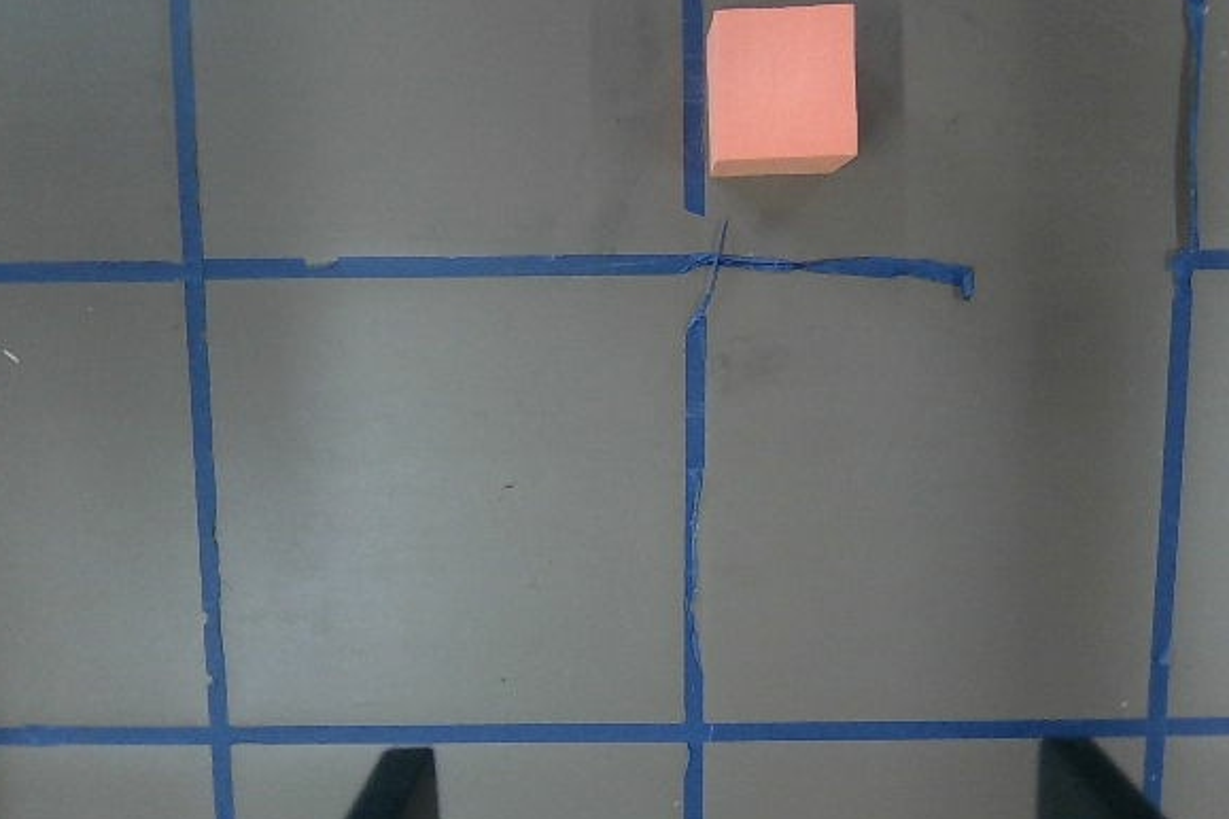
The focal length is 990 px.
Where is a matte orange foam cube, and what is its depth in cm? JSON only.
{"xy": [777, 62], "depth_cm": 40.8}
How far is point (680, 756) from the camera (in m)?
0.506
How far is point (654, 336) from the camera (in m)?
0.481
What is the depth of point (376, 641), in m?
0.498
